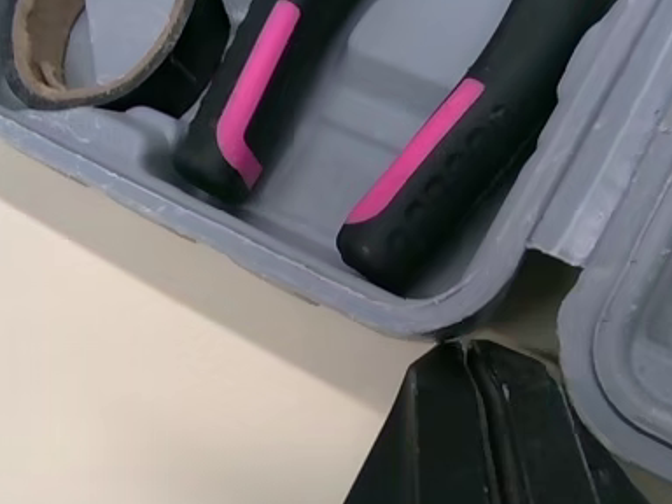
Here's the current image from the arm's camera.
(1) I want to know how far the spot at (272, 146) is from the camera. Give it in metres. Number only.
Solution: 0.11
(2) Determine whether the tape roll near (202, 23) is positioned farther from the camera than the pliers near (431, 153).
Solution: Yes.
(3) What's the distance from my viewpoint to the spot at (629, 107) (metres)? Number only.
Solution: 0.09
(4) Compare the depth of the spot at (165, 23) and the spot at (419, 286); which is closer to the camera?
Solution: spot at (419, 286)
